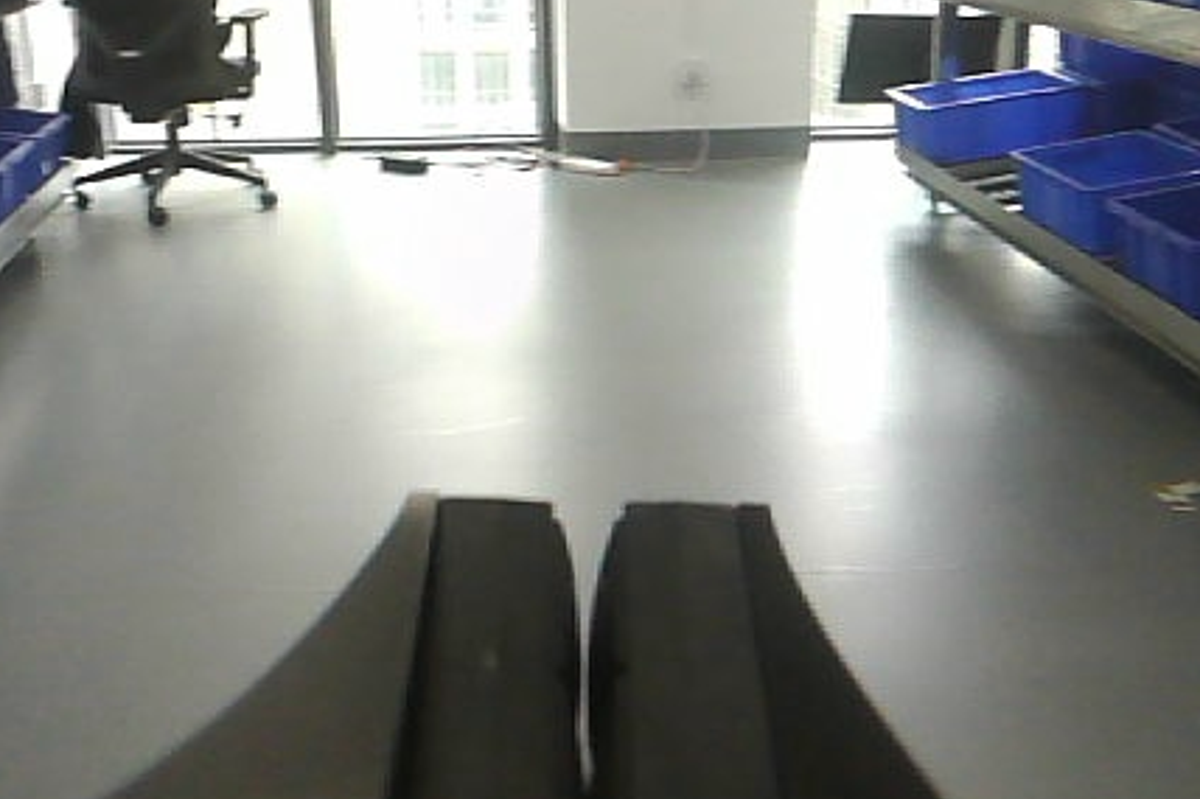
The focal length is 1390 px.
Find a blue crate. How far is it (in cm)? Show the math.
Location: (1075, 178)
Edge pixels: (1023, 207), (1195, 181)
Span in pixels = sqrt((1195 - 1023)^2 + (207 - 181)^2) = 174 px
Physical span: about 35.3 cm
Distance = focal length * physical span / span in pixels = 1390 * 35.3 / 174 = 282.0 cm
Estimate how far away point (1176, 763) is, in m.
1.580
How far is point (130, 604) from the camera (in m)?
1.921
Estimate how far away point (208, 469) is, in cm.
234.9
